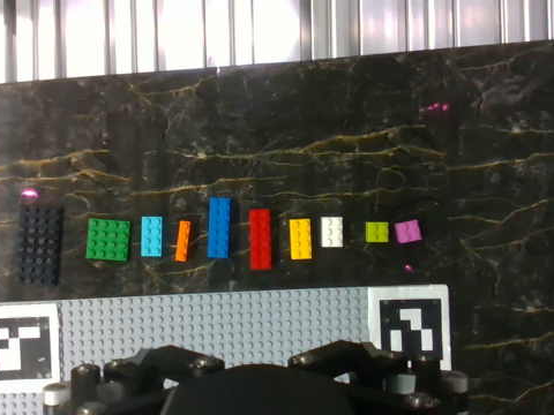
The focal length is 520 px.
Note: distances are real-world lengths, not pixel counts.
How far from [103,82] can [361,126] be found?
0.694 ft

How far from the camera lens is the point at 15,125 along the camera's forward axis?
41.5 centimetres

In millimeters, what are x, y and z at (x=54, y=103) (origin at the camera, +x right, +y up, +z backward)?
(-178, 84, -415)

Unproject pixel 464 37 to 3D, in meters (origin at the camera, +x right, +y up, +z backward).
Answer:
(0.153, 0.139, -0.430)

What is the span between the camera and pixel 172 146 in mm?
418

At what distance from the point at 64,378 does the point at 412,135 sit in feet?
1.120

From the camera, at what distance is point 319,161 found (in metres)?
0.423

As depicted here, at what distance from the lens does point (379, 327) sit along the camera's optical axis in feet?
1.393

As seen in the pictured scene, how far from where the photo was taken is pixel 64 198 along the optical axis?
0.415 meters

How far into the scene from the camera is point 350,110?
424mm

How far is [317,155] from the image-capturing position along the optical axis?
423 millimetres

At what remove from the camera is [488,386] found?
429mm

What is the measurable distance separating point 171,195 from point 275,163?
0.088m

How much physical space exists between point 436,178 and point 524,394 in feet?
0.623

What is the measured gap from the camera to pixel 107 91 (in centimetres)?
41.7

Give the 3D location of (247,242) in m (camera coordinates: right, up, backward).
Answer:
(-0.024, -0.028, -0.420)

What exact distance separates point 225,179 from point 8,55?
0.660ft

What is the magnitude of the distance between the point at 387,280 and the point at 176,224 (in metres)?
0.177
